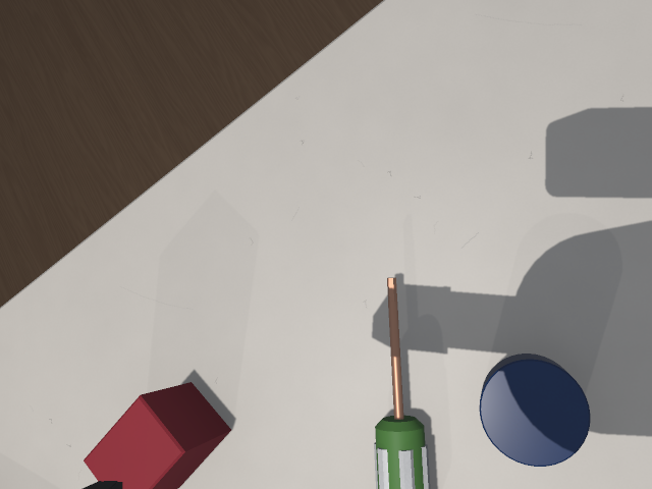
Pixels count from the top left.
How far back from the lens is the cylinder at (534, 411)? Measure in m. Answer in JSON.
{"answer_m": 0.187}
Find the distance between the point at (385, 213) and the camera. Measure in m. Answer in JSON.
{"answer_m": 0.237}
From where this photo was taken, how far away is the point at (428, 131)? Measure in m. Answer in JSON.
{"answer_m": 0.235}
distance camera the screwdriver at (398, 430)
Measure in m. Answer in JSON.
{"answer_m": 0.206}
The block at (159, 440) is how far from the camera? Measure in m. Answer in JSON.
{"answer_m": 0.214}
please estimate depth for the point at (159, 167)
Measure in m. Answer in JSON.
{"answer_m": 1.041}
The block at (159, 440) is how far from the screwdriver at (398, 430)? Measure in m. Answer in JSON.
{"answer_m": 0.095}
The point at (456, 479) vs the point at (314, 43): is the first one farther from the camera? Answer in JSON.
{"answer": false}
